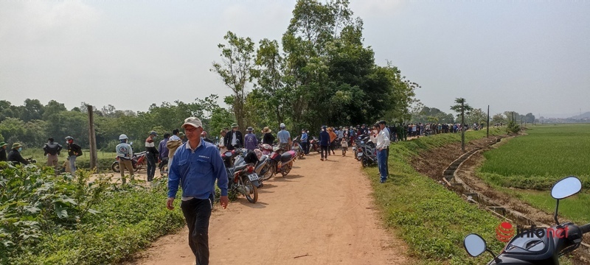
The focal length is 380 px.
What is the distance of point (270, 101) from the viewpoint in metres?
22.6

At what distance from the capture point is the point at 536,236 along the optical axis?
7.13 ft

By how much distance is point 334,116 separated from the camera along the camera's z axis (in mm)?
27922

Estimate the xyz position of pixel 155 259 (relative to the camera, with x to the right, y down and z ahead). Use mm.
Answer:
(-1949, 1784, 5273)

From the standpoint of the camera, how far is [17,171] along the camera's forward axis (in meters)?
6.71

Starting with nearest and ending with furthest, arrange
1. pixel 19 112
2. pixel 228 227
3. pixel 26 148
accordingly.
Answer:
pixel 228 227 < pixel 26 148 < pixel 19 112

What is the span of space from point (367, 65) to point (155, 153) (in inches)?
781

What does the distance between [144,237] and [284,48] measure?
18.4 metres

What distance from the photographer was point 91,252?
193 inches

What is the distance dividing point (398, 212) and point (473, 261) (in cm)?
245

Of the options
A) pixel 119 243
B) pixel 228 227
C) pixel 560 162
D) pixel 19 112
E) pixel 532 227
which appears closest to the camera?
pixel 532 227

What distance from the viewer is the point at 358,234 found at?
20.5 ft

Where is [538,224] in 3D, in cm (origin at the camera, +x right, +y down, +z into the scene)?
(616, 234, 950)

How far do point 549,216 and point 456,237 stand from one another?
25.1ft

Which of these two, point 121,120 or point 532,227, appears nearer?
point 532,227

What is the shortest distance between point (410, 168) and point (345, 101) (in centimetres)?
884

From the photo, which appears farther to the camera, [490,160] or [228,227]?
[490,160]

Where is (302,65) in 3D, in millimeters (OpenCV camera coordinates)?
(439, -4225, 23547)

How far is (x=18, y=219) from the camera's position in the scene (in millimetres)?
5543

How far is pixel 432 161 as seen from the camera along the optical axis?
2436cm

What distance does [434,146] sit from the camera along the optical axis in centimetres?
3125

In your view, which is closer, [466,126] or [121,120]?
[121,120]

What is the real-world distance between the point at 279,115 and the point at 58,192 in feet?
58.1
